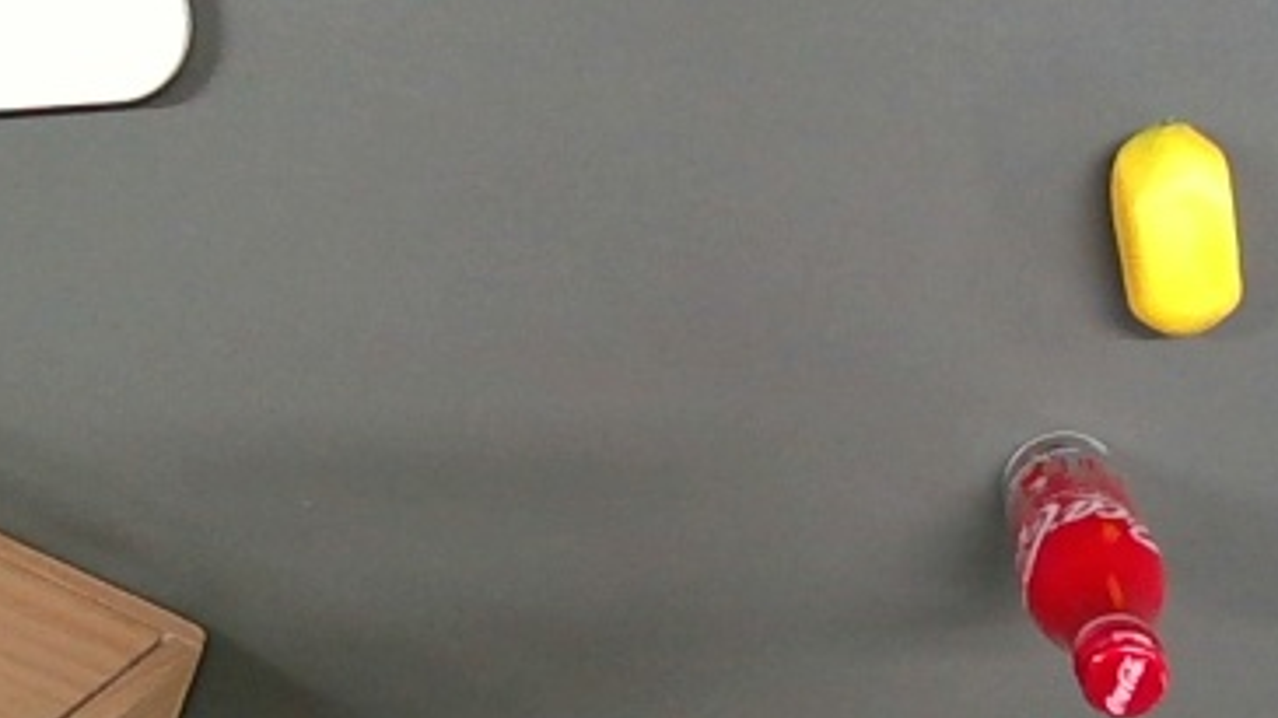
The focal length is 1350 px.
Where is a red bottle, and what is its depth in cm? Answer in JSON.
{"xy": [1090, 565], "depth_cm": 46.3}
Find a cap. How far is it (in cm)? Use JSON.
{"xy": [1122, 663], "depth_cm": 41.9}
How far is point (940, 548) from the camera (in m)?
0.605
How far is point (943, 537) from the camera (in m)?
0.603
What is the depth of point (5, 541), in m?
0.618
